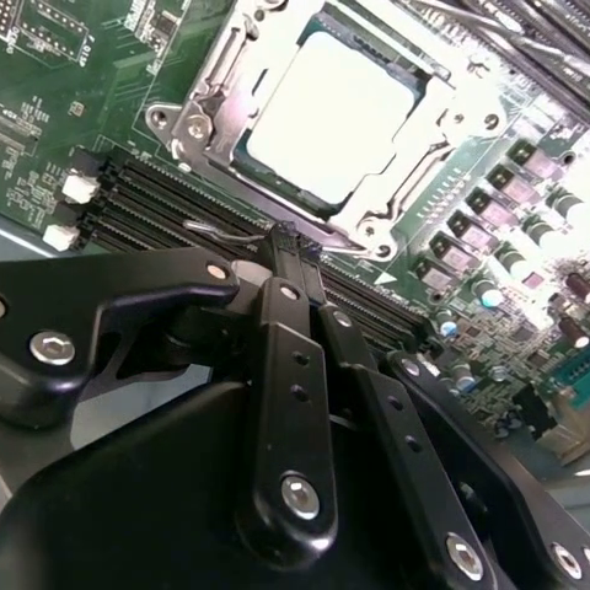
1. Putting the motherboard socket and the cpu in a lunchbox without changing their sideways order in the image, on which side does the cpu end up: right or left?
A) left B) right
B
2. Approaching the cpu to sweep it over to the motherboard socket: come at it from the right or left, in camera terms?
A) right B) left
A
